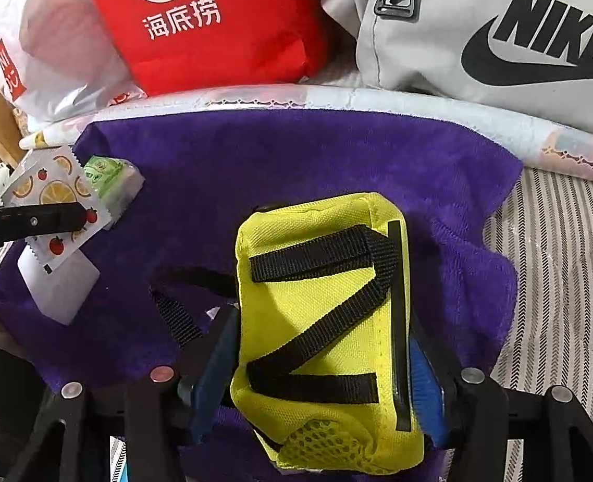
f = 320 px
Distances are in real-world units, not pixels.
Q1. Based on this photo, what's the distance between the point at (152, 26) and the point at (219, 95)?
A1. 129 millimetres

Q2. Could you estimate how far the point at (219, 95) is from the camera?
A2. 230 millimetres

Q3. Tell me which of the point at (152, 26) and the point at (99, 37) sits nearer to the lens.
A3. the point at (152, 26)

